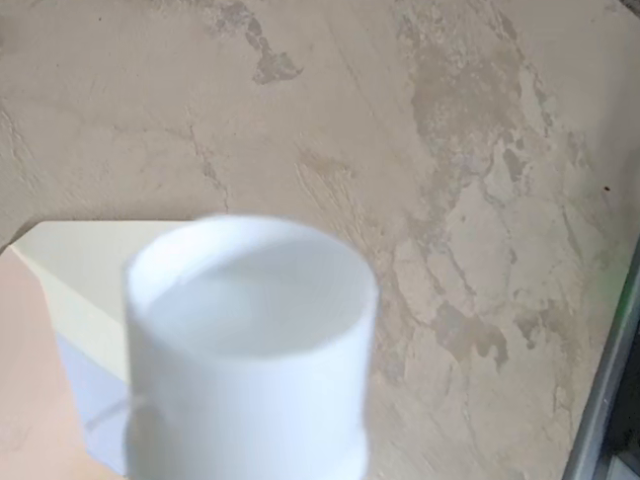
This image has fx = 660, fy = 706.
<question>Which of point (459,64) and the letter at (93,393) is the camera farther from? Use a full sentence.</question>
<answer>Given point (459,64) and the letter at (93,393), the farther one from the lens is point (459,64).</answer>
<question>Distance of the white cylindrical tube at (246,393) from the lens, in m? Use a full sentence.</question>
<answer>The camera is separated from the white cylindrical tube at (246,393) by 0.055 meters.</answer>
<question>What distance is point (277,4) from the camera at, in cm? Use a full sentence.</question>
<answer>The range from the camera to point (277,4) is 39.9 centimeters.</answer>
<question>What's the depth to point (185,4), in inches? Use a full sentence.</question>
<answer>The depth of point (185,4) is 14.4 inches.</answer>
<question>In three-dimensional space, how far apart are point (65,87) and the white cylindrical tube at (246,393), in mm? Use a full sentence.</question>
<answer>The straight-line distance between point (65,87) and the white cylindrical tube at (246,393) is 298 millimeters.</answer>
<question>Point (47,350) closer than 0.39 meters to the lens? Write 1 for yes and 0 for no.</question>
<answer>1</answer>
